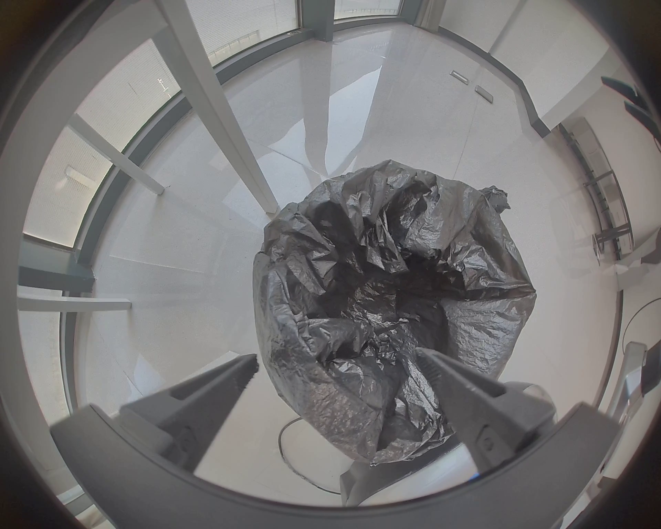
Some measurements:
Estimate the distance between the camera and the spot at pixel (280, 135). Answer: around 401 mm
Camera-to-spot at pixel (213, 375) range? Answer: around 63 mm
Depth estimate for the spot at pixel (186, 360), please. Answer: around 314 mm
